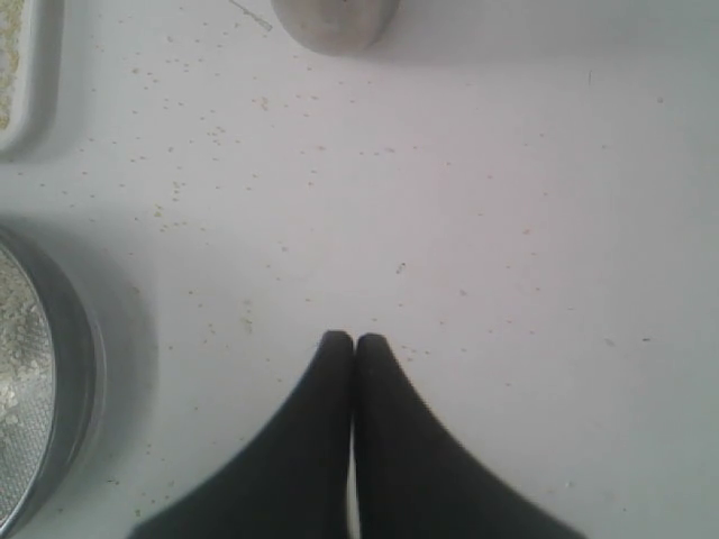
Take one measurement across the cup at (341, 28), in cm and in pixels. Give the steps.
True size ≈ 6.2 cm
Opposite edges: (283, 28), (387, 28)
Size in the image = 387 − 283 = 104 px
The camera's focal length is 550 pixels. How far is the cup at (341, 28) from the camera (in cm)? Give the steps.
Distance = focal length × true size / size in the image = 550 × 6.2 / 104 = 32.8 cm
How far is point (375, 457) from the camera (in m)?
0.08
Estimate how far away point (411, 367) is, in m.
0.32
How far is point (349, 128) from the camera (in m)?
0.34
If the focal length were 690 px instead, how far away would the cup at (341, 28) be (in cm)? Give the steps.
Distance = focal length × true size / size in the image = 690 × 6.2 / 104 = 41.1 cm
